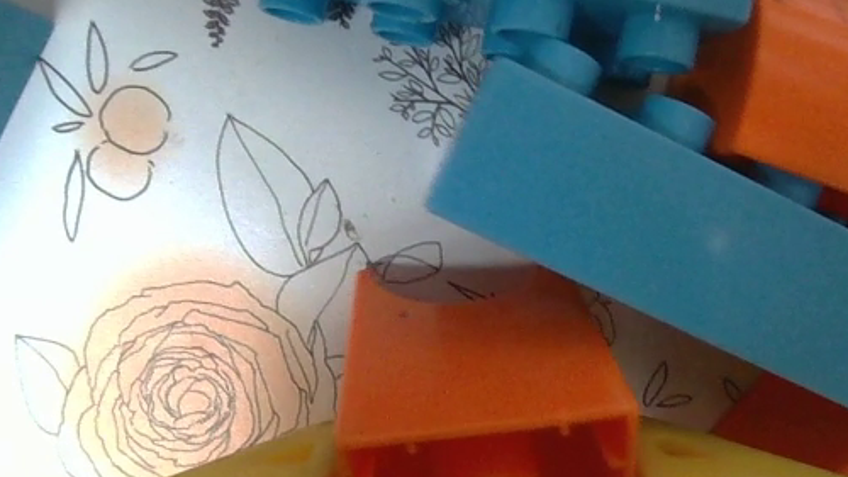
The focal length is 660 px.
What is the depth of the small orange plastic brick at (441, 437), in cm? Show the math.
Real size ≈ 3.2 cm
Endpoints: (336, 437), (635, 437)
Apparent size = 635 - 336 = 299 px
Distance = focal length · real size / apparent size = 660 · 3.2 / 299 = 7.1 cm
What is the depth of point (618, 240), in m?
0.07
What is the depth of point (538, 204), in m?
0.07
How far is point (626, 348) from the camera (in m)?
0.11
